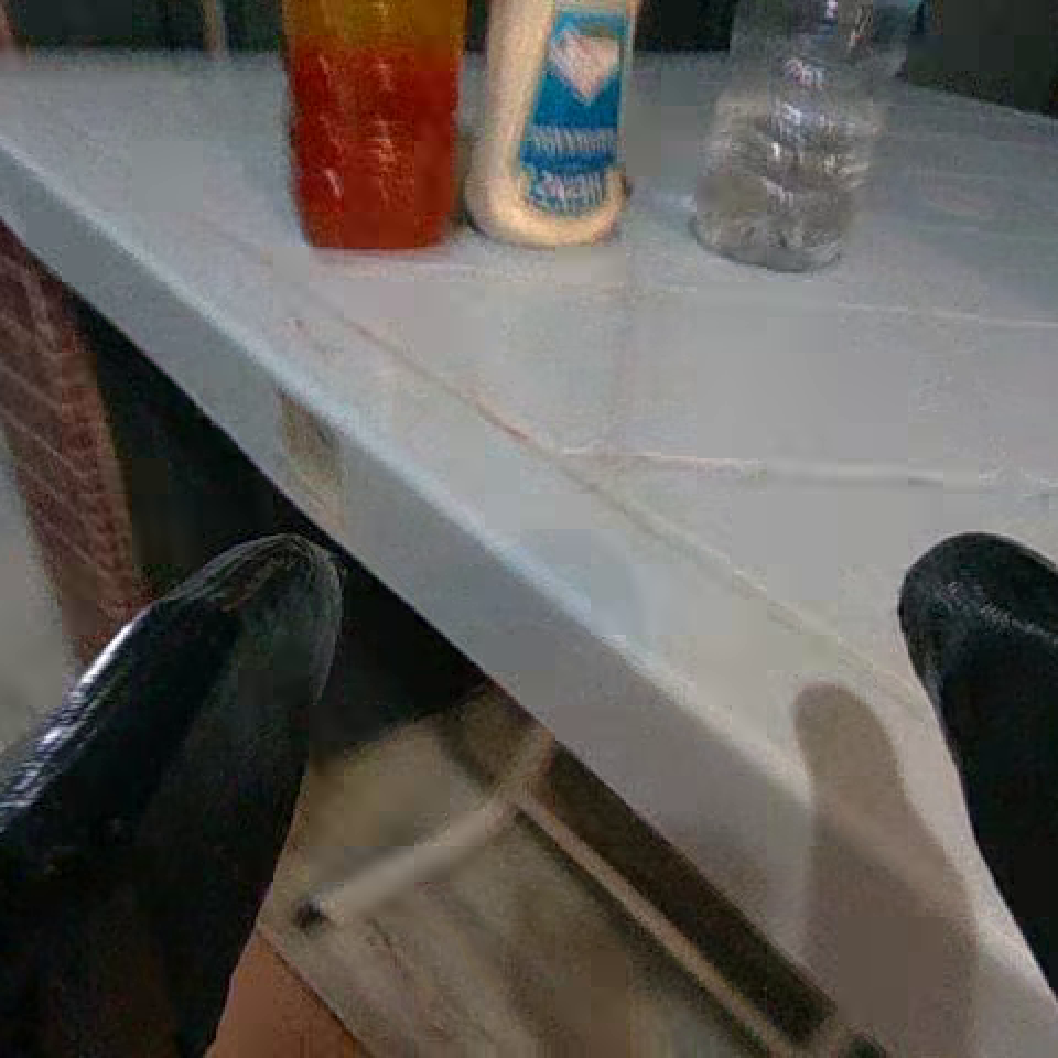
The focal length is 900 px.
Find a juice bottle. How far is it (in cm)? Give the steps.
Location: (371, 65)
Endpoints: (292, 124), (455, 124)
Size in the image = 455 - 292 = 163 px
Real size ~ 5.2 cm
Depth = focal length * real size / size in the image = 900 * 5.2 / 163 = 28.7 cm
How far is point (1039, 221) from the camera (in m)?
0.444
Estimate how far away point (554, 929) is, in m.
0.867
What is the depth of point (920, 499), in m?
0.218
